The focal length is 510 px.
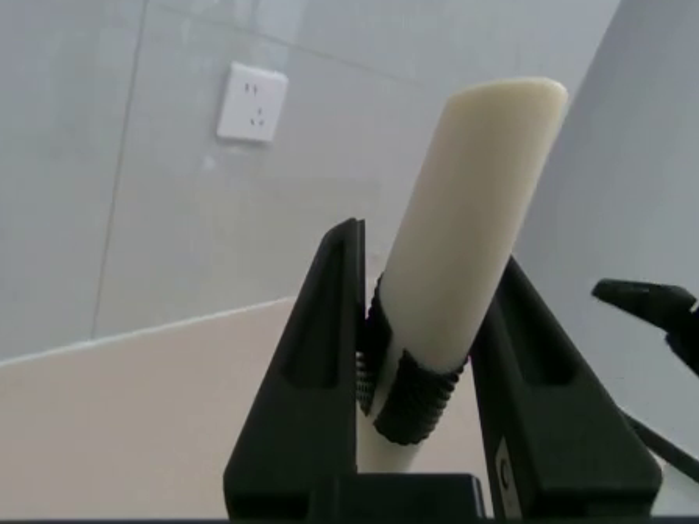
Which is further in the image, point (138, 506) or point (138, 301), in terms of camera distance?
point (138, 301)

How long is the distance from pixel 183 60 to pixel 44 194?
0.604 ft

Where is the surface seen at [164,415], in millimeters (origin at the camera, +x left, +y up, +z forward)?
(196, -164, 544)

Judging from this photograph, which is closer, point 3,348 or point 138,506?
point 138,506

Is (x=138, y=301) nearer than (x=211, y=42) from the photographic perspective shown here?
No

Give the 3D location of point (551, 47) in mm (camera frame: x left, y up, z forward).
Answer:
(-438, 465, 1092)

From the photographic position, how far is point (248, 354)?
2.266ft

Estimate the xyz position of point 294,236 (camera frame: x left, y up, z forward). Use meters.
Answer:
(0.086, 0.038, 0.788)

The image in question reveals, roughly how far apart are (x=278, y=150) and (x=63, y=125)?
0.865 ft

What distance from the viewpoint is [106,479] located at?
45.7cm

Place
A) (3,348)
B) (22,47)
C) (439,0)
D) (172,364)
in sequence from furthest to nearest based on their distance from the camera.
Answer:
(439,0)
(172,364)
(3,348)
(22,47)

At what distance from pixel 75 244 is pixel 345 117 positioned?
38.9 cm

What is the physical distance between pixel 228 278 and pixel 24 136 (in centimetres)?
32.3

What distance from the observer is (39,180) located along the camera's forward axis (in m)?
0.473

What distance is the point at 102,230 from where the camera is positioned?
0.543 m

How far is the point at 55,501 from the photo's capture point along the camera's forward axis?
1.393ft

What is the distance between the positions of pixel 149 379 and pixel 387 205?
523mm

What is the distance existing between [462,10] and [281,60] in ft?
1.178

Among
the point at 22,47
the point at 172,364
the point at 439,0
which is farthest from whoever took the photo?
the point at 439,0

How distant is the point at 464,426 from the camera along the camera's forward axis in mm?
730

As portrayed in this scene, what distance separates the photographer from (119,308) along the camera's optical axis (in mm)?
608

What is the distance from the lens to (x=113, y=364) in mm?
585

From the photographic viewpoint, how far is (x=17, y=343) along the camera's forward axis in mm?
535
